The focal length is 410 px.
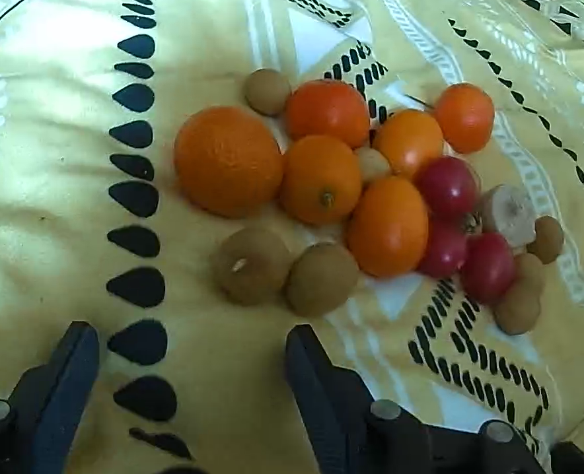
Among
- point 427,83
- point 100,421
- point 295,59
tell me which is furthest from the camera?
point 427,83

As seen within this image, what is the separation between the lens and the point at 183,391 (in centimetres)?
11.0

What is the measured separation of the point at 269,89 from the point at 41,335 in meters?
0.151

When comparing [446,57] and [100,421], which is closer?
[100,421]

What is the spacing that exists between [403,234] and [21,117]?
0.160 meters

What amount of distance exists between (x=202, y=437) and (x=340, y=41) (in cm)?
20.8

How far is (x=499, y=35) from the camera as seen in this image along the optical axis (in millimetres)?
378

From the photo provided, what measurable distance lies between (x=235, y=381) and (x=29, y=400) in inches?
2.54

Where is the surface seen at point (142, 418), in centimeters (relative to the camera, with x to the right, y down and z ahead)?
(-3.8, 5.0, 9.8)

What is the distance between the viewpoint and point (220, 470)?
99 mm

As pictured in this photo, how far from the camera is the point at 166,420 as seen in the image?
0.331 ft

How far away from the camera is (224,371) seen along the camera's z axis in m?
0.119

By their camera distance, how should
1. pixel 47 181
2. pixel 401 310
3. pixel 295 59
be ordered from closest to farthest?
pixel 47 181
pixel 401 310
pixel 295 59

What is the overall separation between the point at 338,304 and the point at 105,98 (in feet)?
0.416

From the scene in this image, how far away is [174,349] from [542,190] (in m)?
0.240

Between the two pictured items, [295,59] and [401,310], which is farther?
[295,59]

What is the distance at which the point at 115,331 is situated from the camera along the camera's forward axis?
0.109 m

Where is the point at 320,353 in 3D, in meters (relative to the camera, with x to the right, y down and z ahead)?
(0.008, 0.030, 0.102)

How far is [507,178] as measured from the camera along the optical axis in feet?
0.740

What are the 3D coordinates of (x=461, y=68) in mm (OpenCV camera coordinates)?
(147, -134, 297)

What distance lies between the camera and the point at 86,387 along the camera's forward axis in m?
0.088

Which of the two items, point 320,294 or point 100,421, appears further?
point 320,294

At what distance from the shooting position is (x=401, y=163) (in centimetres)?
18.8
